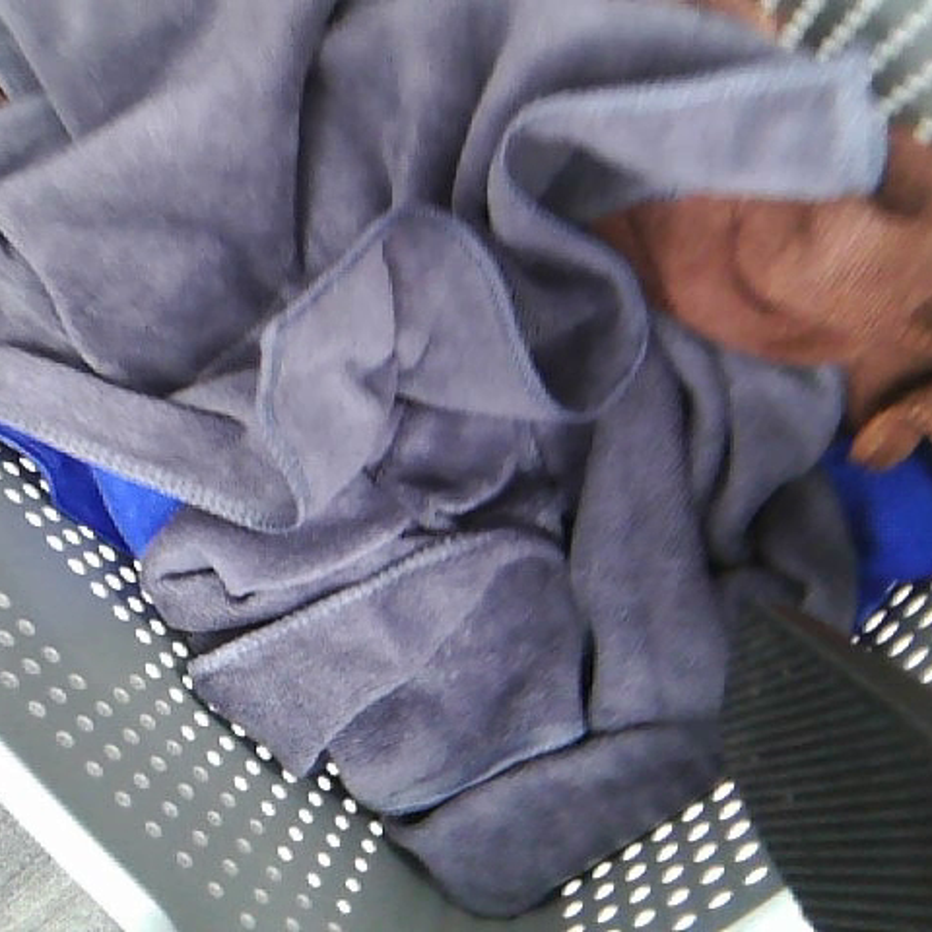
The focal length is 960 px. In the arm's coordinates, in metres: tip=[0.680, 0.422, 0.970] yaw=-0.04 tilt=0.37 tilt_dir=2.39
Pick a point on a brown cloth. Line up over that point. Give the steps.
Brown cloth: pixel (859, 282)
Spot straight below the gripper: (506, 458)
Error right in the picture ≈ 0.084 m
Error up in the picture ≈ 0.054 m
Picture right, in the arm's axes = (cos(yaw), sin(yaw)) = (cos(-0.04), sin(-0.04)) = (0.999, -0.040)
Picture up, in the arm's axes = (-sin(yaw), cos(yaw)) = (0.040, 0.999)
Move = error right × picture right + error up × picture up = 0.084 × (0.999, -0.040) + 0.054 × (0.040, 0.999) = (0.086, 0.051) m
Goal = tip + move = (0.680, 0.422) + (0.086, 0.051) = (0.766, 0.473) m
Distance to move = √(0.086² + 0.051²) = 0.100 m
Lined up before the move (within 0.02 m)? 0.100 ≥ 0.02, so no
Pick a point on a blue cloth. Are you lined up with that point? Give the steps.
Blue cloth: pixel (901, 505)
Spot straight below the gripper: (506, 458)
Error right in the picture ≈ 0.104 m
Error up in the picture ≈ -0.003 m
Picture right, in the arm's axes = (cos(yaw), sin(yaw)) = (cos(-0.04), sin(-0.04)) = (0.999, -0.040)
Picture up, in the arm's axes = (-sin(yaw), cos(yaw)) = (0.040, 0.999)
Move = error right × picture right + error up × picture up = 0.104 × (0.999, -0.040) + (-0.003) × (0.040, 0.999) = (0.104, -0.007) m
Goal = tip + move = (0.680, 0.422) + (0.104, -0.007) = (0.784, 0.415) m
Distance to move = √(0.104² + (-0.007)²) = 0.104 m
Lined up (within 0.02 m)? 0.104 ≥ 0.02, so no
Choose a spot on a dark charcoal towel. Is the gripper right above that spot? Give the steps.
Dark charcoal towel: pixel (259, 253)
Spot straight below the gripper: (506, 458)
Error right in the picture ≈ -0.079 m
Error up in the picture ≈ 0.062 m
Picture right, in the arm's axes = (cos(yaw), sin(yaw)) = (cos(-0.04), sin(-0.04)) = (0.999, -0.040)
Picture up, in the arm's axes = (-sin(yaw), cos(yaw)) = (0.040, 0.999)
Move = error right × picture right + error up × picture up = -0.079 × (0.999, -0.040) + 0.062 × (0.040, 0.999) = (-0.076, 0.065) m
Goal = tip + move = (0.680, 0.422) + (-0.076, 0.065) = (0.604, 0.487) m
Distance to move = √((-0.076)² + 0.065²) = 0.100 m
Lined up (within 0.02 m)? 0.100 ≥ 0.02, so no
